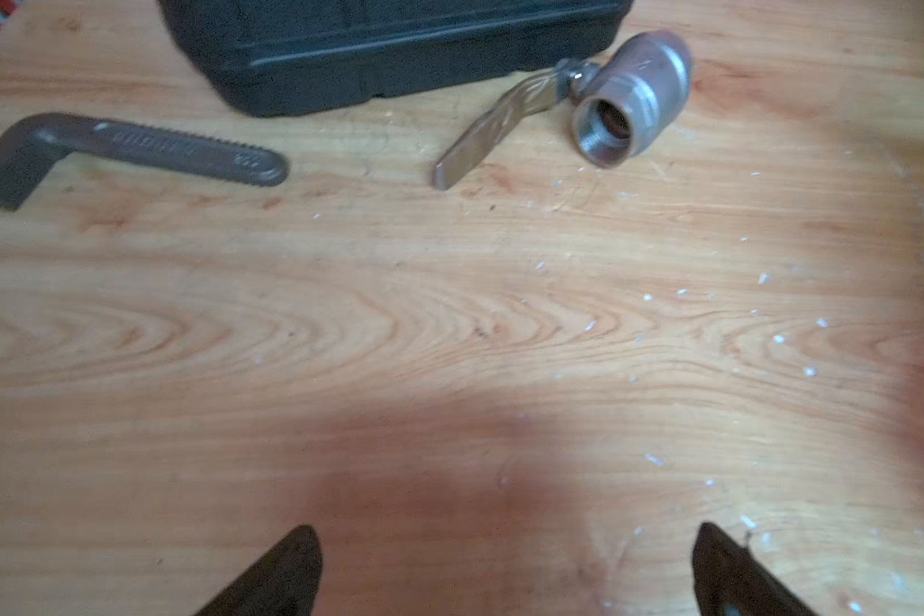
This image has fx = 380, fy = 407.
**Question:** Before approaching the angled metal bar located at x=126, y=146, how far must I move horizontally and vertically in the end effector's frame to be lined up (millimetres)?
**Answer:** left: 177 millimetres / up: 79 millimetres

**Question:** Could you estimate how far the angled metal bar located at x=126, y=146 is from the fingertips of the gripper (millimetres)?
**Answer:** 237 millimetres

